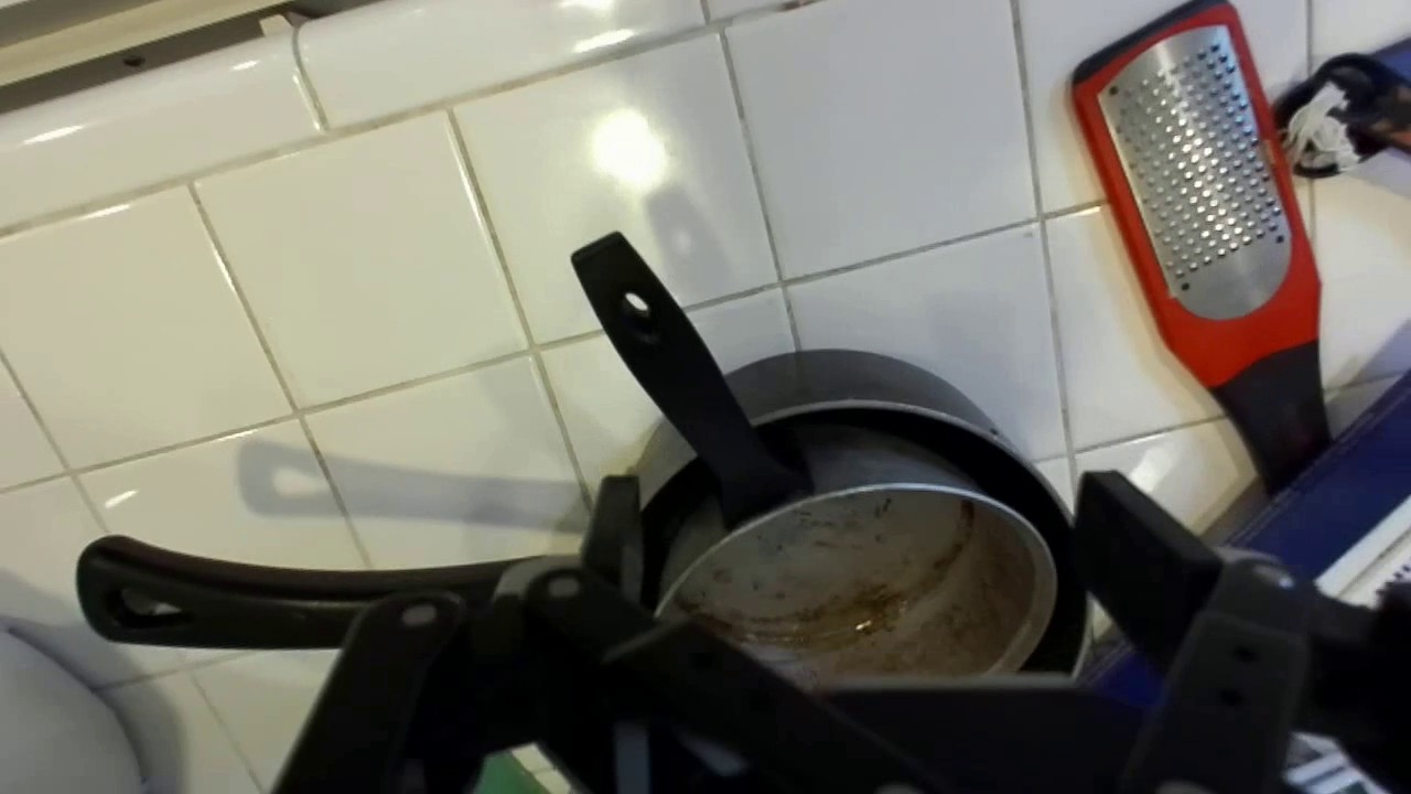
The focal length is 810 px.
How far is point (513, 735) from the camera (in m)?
0.115
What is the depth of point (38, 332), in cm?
34.7
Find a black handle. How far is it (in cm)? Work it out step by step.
Position in the image: (686, 387)
Opposite edges: (649, 397), (712, 356)
Span in the image = √((712 - 649)² + (397 - 356)²) = 75 px
True span ≈ 2.2 cm
Distance from the camera = focal length × true span / span in the image = 810 × 2.2 / 75 = 23.8 cm
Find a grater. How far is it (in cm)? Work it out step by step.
Position in the image: (1207, 199)
Opposite edges: (1139, 278), (1303, 223)
Span in the image = √((1303 - 1139)² + (278 - 223)²) = 173 px
True span ≈ 6.8 cm
Distance from the camera = focal length × true span / span in the image = 810 × 6.8 / 173 = 31.8 cm
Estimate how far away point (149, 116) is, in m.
0.316
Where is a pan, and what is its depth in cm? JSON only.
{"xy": [860, 590], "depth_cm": 38.4}
